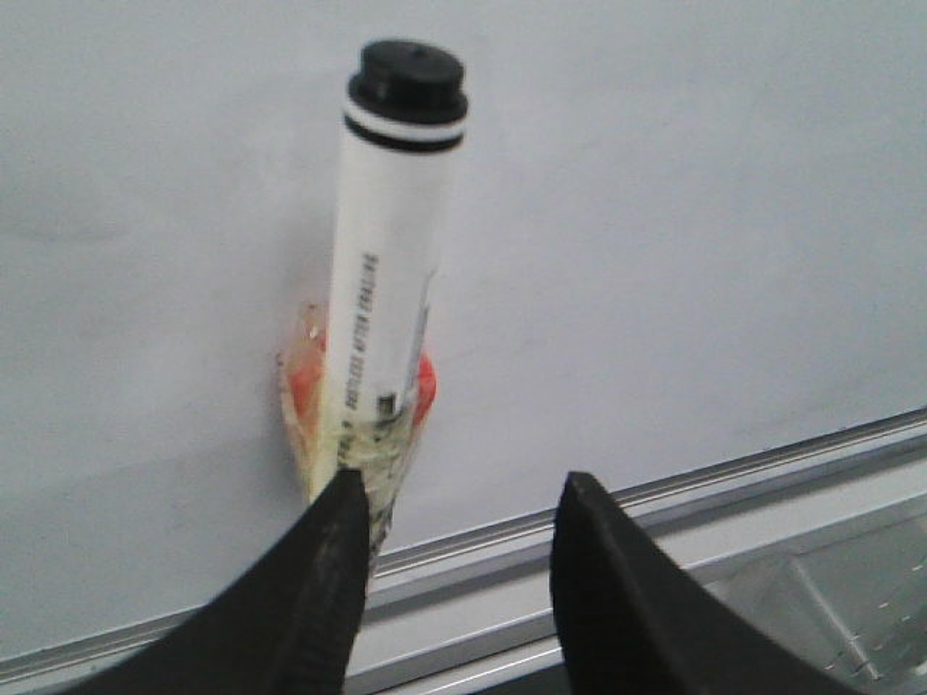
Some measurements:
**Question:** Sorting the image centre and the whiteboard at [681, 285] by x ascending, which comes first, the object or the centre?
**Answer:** The centre

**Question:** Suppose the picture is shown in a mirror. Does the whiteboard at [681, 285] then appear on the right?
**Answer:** No

